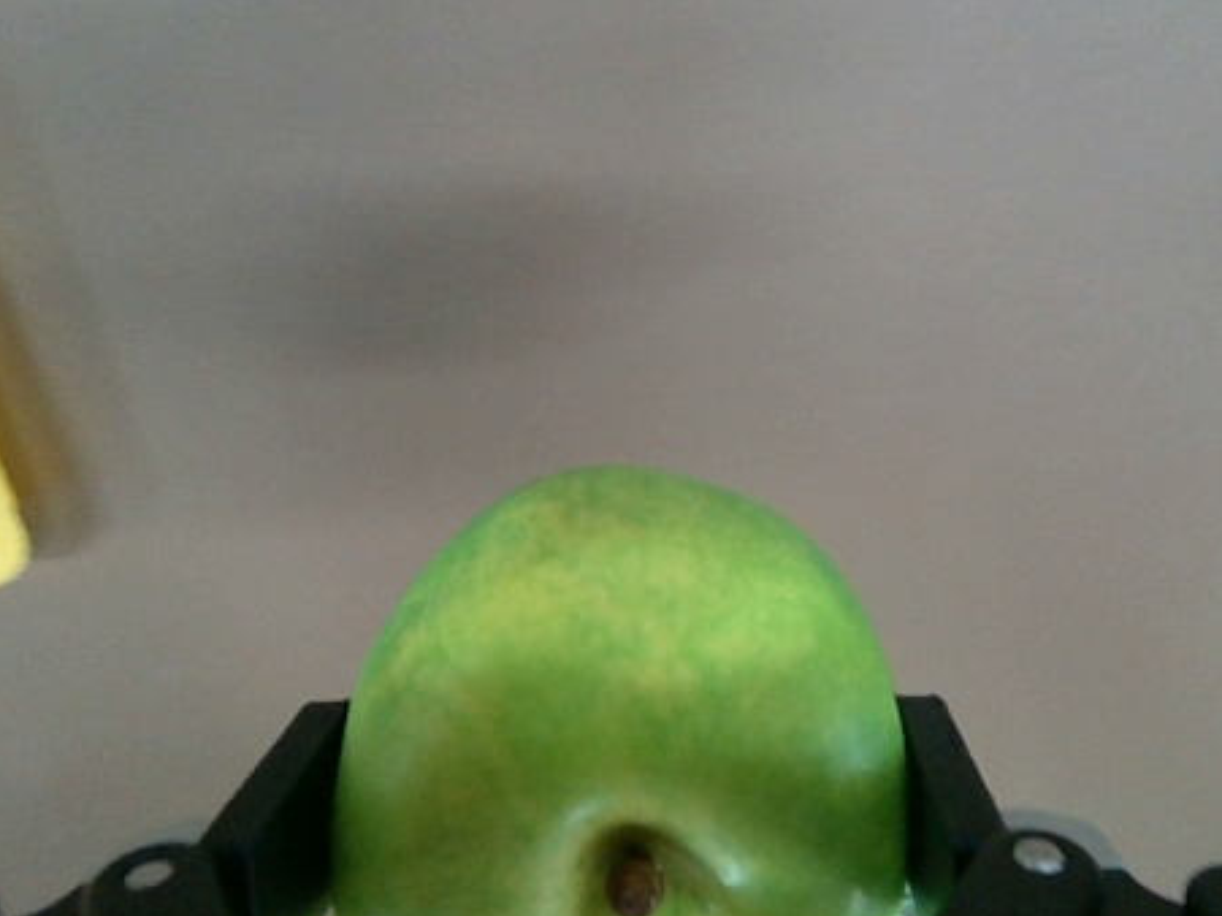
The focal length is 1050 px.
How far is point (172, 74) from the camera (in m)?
0.440
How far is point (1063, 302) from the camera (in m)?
0.472
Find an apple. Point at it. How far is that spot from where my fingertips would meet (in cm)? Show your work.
Where the fingertips would meet: at (625, 730), depth: about 16.4 cm
Apple: at (624, 752), depth: about 12.2 cm
Forward = object depth - fingertip depth = 12.2 - 16.4 = -4.2 cm
Right of the fingertips: about 0.3 cm
Down from the fingertips: about -1.3 cm
Total distance = sqrt(forward^2 + right^2 + down^2) = sqrt((-4.2)^2 + 0.3^2 + (-1.3)^2) = 4.4 cm
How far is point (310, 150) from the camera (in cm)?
45.3
